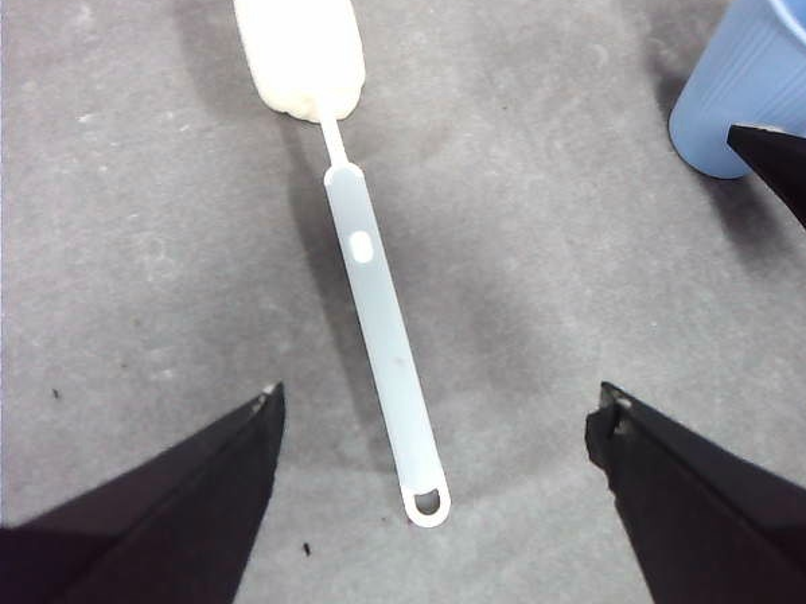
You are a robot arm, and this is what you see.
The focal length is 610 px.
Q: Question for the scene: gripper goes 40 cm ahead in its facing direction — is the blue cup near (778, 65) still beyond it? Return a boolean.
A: False
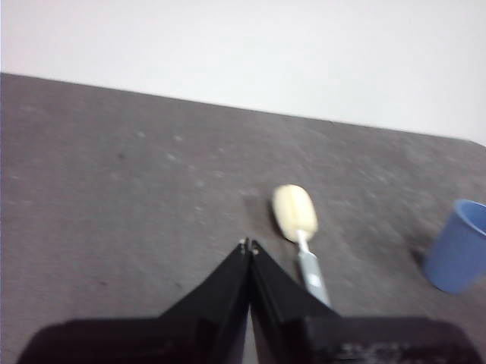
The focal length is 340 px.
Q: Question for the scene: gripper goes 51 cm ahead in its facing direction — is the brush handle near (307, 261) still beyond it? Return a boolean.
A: False
